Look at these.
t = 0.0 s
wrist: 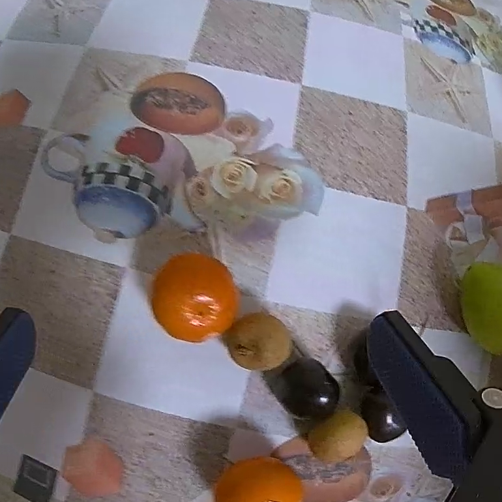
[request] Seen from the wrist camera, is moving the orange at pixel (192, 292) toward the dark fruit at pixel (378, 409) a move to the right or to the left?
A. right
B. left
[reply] A.
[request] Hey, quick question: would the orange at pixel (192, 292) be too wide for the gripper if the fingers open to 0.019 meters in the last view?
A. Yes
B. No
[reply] A.
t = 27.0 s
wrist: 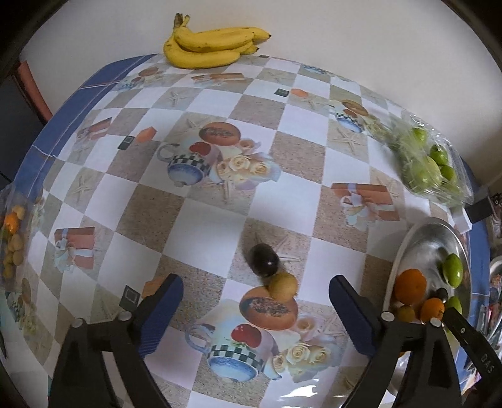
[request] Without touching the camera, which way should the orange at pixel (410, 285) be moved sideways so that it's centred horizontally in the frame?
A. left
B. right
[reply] A.
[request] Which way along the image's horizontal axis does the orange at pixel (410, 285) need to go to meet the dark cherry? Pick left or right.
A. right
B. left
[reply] B.
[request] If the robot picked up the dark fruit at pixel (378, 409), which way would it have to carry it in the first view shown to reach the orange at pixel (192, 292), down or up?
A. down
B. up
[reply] B.
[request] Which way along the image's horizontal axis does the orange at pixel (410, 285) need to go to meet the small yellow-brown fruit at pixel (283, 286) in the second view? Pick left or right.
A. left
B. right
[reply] A.
